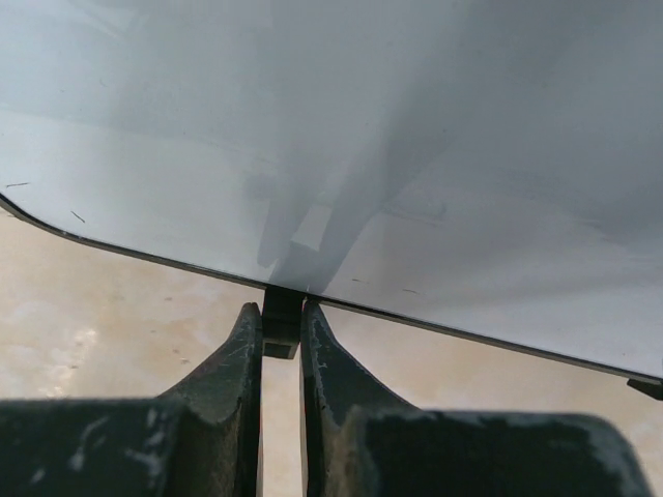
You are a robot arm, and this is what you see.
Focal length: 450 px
nearer to lens (the surface at (337, 362) / the surface at (46, 305)) ... surface at (337, 362)
the surface at (146, 265) distance from lens (centimeters) ... 17.0
camera-to-surface at (634, 398) distance (centimeters) ... 19.3
camera-to-surface at (16, 294) distance (centimeters) ... 17.5
the surface at (333, 363) distance from lens (centimeters) ... 9.1
depth at the surface at (406, 329) (centimeters) ... 18.0
distance the surface at (46, 305) to the surface at (634, 398) (centimeters) ... 24.7
